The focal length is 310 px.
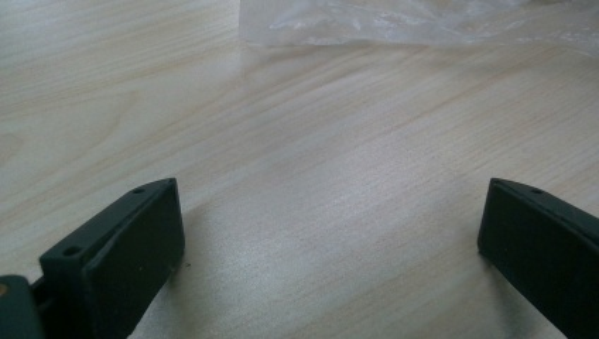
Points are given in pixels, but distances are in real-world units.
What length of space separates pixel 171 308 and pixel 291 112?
0.095 meters

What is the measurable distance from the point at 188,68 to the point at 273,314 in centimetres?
12.5

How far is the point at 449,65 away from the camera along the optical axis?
0.161 metres

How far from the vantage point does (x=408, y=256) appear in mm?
116

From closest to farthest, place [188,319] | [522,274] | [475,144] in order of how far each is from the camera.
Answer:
[522,274] → [188,319] → [475,144]

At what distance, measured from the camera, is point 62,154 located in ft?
0.436

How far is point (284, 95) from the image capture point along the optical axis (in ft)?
0.496

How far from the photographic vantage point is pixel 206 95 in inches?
5.94

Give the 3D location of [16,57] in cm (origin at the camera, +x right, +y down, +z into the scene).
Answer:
(-15.0, -6.0, 16.2)

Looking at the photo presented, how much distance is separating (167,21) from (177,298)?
151mm

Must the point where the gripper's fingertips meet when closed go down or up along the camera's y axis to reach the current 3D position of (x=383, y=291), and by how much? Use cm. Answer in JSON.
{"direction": "down", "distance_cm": 3.6}

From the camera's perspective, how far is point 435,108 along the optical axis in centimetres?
14.8

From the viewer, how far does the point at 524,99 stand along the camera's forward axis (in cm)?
15.1

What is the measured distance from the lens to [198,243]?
11.7 cm

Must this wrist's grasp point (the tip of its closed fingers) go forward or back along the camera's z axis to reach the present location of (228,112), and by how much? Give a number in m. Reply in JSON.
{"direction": "forward", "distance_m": 0.032}

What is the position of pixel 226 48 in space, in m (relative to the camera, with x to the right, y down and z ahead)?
(-0.040, -0.066, 0.166)

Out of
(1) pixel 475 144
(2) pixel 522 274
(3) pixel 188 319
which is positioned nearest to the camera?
(2) pixel 522 274

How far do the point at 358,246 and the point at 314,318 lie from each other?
0.030 m

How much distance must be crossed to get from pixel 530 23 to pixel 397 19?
0.242 ft

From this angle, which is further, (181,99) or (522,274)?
(181,99)

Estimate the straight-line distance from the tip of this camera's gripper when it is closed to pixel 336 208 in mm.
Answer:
14

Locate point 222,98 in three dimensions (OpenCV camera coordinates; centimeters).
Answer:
(-3.8, -3.5, 15.0)

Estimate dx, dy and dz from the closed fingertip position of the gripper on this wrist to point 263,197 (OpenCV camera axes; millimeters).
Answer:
(-24, 4, 13)

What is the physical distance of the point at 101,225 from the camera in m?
0.064

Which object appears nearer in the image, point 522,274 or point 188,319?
point 522,274

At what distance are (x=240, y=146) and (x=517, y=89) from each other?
14.1 cm

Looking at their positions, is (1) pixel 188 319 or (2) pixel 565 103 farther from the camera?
(2) pixel 565 103
